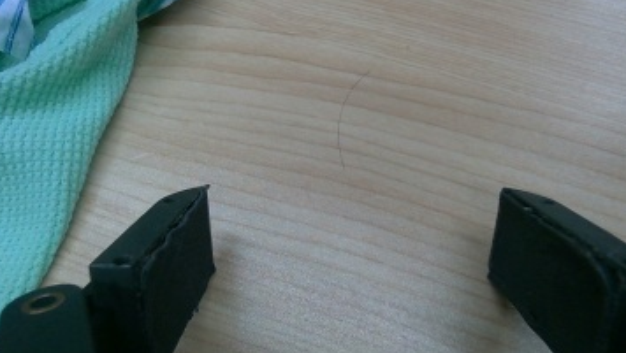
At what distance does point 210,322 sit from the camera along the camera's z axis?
9.4cm

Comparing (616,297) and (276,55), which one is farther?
(276,55)

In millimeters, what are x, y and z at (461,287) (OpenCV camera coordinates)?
(38, 29, 97)

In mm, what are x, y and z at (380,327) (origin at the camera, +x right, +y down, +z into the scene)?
(17, 37, 93)

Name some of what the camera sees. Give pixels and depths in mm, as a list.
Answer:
- shirt [23, 143]: 110 mm

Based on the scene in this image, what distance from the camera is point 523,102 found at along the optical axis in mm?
129

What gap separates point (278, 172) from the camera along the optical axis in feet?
0.382

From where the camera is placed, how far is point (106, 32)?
122 mm

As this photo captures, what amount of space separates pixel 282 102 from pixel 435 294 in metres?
0.077

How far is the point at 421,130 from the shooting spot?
0.123 metres

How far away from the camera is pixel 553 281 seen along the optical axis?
67 millimetres

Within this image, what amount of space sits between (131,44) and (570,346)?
148 mm

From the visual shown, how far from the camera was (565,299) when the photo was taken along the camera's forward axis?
65 millimetres

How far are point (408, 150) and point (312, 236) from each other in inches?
1.63

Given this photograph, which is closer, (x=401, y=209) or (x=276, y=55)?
(x=401, y=209)

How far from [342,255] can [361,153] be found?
0.111ft

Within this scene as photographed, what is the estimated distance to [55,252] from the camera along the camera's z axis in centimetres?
10.5

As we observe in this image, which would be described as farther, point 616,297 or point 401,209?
point 401,209
